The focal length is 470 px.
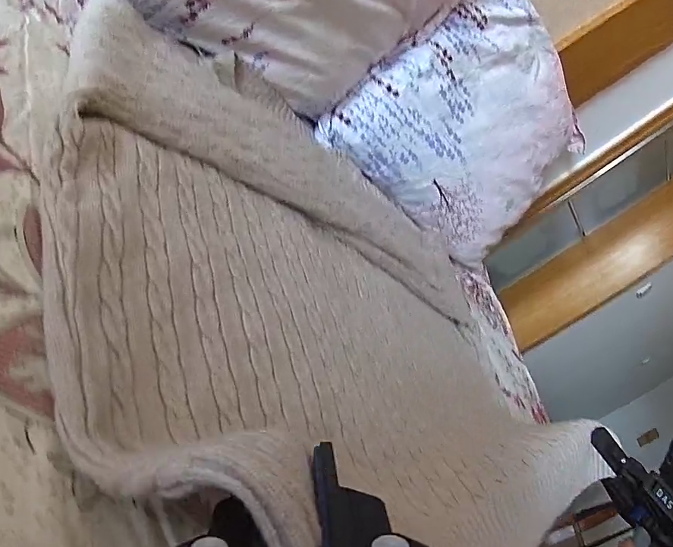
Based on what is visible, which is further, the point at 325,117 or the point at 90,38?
the point at 325,117

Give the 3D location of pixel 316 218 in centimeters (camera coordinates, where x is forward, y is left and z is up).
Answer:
(35.7, 1.5, 4.3)

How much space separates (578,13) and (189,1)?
25.18 inches

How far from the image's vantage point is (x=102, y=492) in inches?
4.71

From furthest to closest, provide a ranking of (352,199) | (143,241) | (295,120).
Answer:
(295,120) > (352,199) > (143,241)

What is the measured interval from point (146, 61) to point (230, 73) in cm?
14.2

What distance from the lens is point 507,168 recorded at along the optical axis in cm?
65.4

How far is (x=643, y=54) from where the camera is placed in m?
0.696

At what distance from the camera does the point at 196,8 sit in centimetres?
34.5

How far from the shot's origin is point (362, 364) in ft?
0.917

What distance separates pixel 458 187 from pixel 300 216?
34.8 cm

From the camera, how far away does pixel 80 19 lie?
0.252 metres

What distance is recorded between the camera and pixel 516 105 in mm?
615

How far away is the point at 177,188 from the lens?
0.781ft

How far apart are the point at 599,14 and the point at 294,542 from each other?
888mm

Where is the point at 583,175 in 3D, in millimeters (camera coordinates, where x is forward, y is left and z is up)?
(972, -576, 246)

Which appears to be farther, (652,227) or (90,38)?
(652,227)

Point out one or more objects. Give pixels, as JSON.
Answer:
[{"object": "beige cable-knit sweater", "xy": [227, 305]}]
